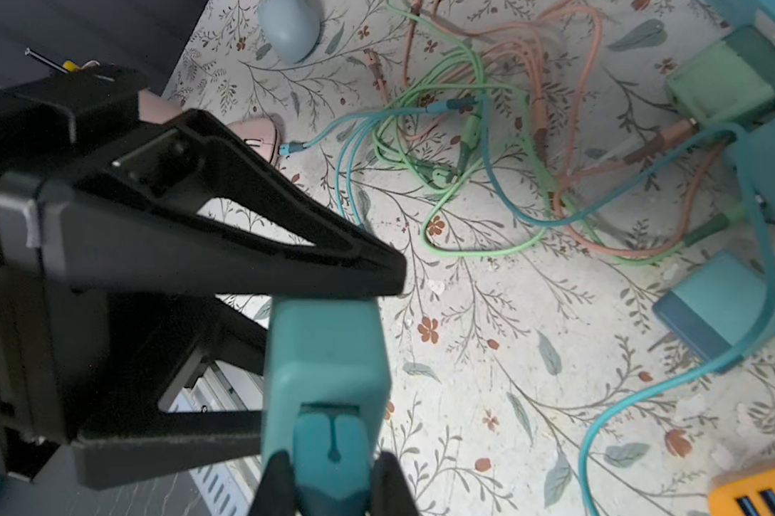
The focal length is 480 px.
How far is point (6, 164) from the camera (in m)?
0.095
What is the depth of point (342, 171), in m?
0.447
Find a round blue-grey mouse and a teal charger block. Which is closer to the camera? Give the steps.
Round blue-grey mouse: pixel (287, 14), depth ≈ 50.8 cm
Teal charger block: pixel (306, 355), depth ≈ 9.2 cm
Compare the depths: 9.2 < 50.8
Closer: teal charger block
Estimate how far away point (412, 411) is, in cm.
34.6
